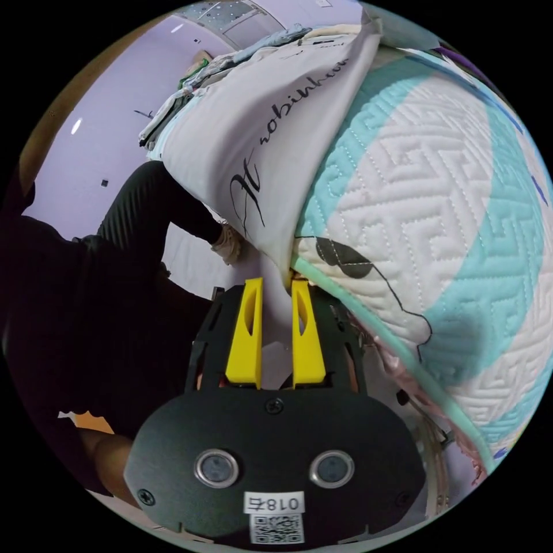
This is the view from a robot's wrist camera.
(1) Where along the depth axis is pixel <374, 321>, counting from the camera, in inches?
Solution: About 3.5 inches.
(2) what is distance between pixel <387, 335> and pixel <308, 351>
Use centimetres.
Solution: Just about 5.7 centimetres.
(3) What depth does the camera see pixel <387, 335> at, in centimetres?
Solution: That's 8.4 centimetres.
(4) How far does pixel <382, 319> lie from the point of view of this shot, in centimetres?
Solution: About 8.3 centimetres from the camera.
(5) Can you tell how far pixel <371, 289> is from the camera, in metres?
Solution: Pixel <371, 289> sits about 0.080 metres away.
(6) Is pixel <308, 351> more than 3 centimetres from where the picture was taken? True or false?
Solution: true
